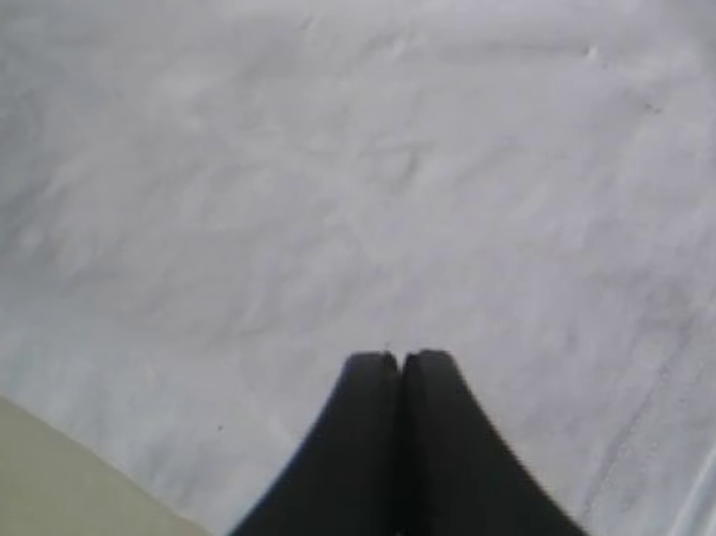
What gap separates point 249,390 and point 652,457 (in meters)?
0.125

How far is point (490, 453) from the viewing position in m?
0.092

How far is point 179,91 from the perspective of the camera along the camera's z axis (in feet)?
1.082

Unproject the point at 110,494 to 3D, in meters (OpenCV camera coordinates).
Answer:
(-0.081, 0.073, 0.315)

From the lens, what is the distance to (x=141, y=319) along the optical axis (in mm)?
321

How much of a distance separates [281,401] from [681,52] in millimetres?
167

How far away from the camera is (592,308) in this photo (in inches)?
10.68

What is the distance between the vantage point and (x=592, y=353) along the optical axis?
0.269 metres

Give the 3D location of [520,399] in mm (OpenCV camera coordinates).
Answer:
(48, 39, 275)

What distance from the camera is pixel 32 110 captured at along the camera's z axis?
0.349m

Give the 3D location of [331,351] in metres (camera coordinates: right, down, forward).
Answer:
(-0.008, 0.026, 0.297)

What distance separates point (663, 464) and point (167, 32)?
0.733 ft

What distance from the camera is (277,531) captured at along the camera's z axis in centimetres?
7.9

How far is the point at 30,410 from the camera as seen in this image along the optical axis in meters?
0.329

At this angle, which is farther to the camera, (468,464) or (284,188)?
(284,188)

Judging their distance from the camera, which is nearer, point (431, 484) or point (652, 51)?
point (431, 484)

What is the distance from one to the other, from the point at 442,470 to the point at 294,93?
24.1 centimetres

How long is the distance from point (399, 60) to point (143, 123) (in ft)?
0.321

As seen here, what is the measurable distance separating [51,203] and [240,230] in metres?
0.077

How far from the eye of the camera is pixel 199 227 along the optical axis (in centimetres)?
31.9

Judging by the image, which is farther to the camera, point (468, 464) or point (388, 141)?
point (388, 141)
